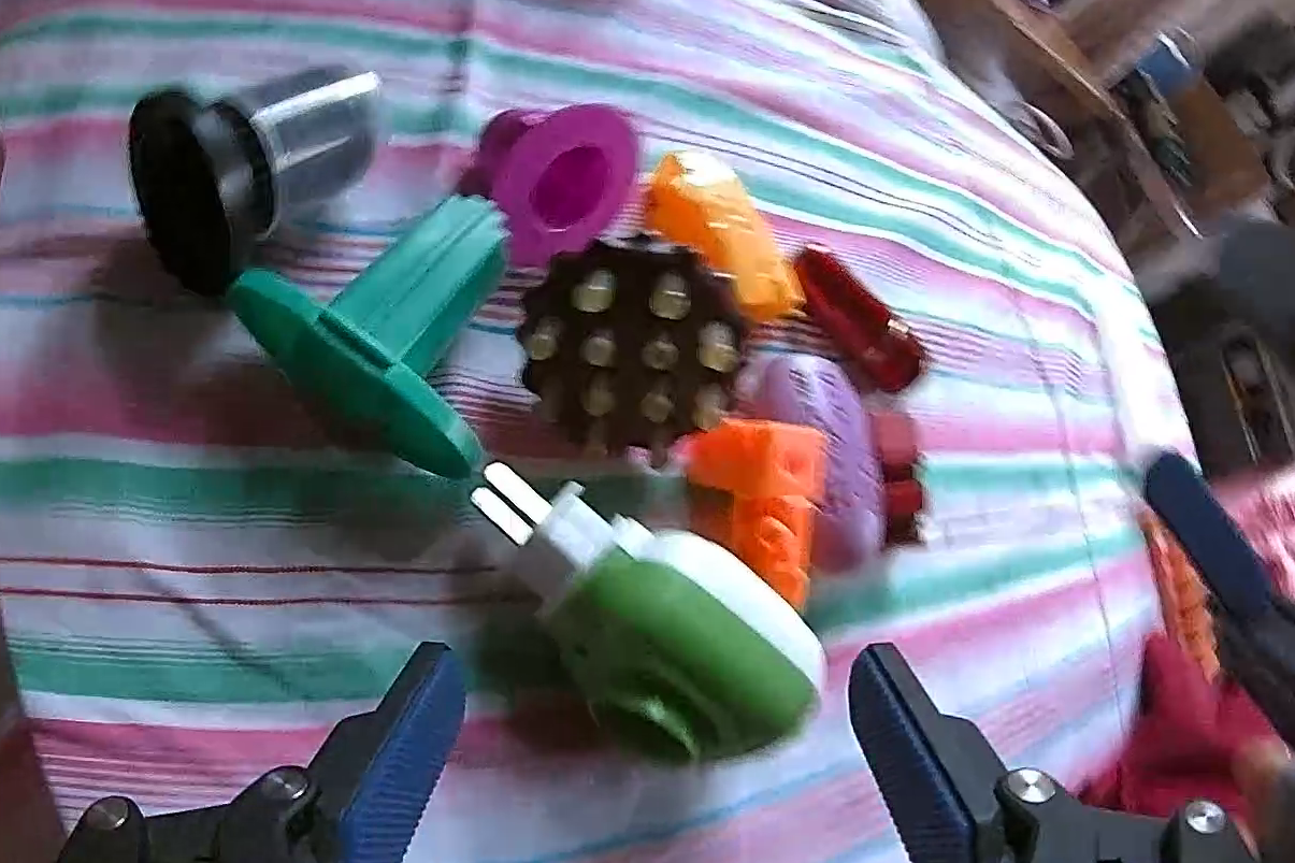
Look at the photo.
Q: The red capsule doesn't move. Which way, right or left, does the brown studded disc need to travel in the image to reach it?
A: Right
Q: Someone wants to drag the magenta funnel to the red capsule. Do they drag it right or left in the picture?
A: Right
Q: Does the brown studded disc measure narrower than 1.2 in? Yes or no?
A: No
